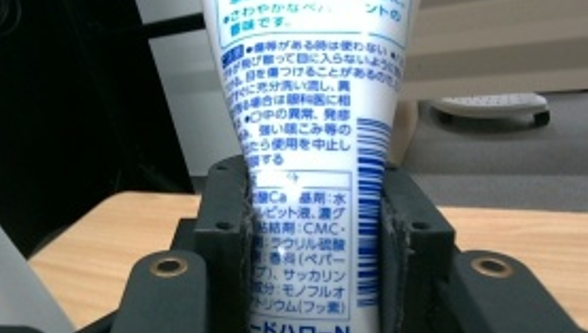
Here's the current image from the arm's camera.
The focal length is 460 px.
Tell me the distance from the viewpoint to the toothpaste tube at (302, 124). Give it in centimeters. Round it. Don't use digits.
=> Eight centimetres.
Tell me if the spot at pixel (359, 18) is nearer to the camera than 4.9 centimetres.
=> No.
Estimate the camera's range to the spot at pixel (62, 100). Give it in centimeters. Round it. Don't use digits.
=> One hundred twenty-seven centimetres.
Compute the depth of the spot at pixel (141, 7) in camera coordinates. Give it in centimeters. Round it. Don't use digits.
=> One hundred forty-one centimetres.
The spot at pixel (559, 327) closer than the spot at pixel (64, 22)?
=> Yes.
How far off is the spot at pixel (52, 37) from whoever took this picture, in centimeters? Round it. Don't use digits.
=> One hundred twenty-three centimetres.
